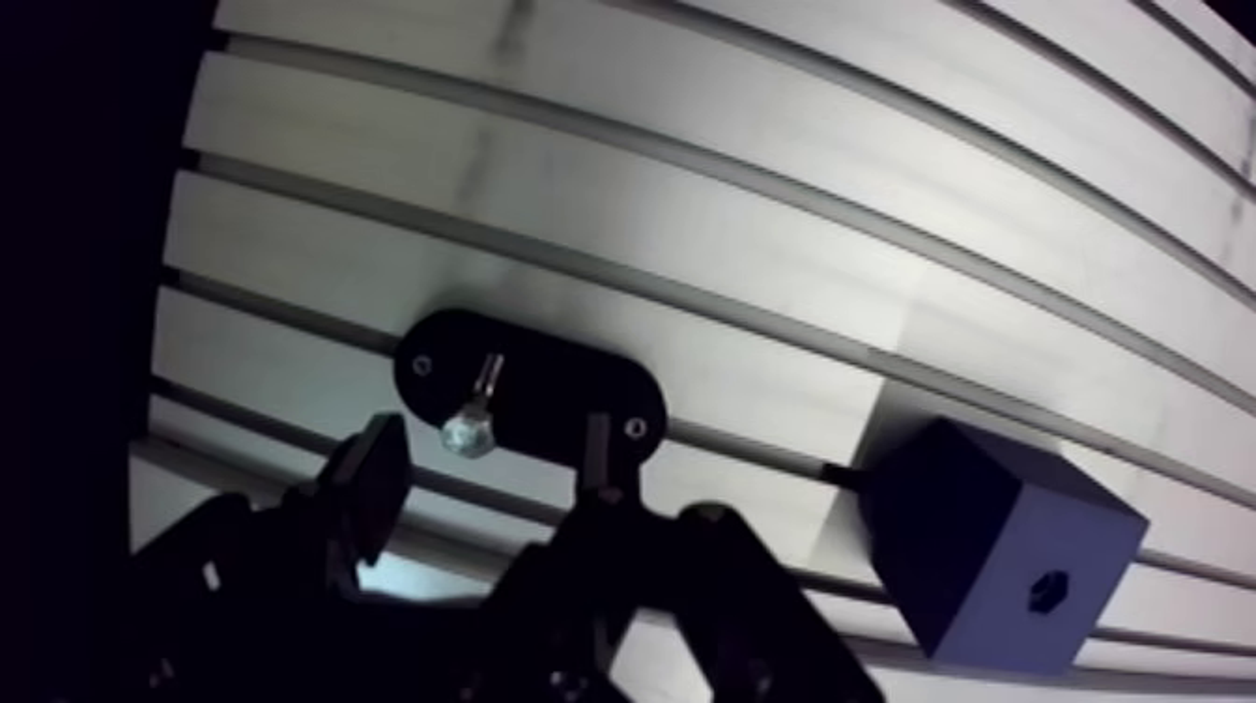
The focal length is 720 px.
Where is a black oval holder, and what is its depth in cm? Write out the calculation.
Position in the image: (565, 382)
Edges: (394, 352), (665, 432)
Size in the image = sqrt((665 - 394)^2 + (432 - 352)^2) = 283 px
True size ≈ 10.4 cm
Distance = focal length * true size / size in the image = 720 * 10.4 / 283 = 26.5 cm
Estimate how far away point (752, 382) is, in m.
0.271
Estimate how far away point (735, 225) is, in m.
0.255
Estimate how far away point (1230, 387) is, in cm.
28.3
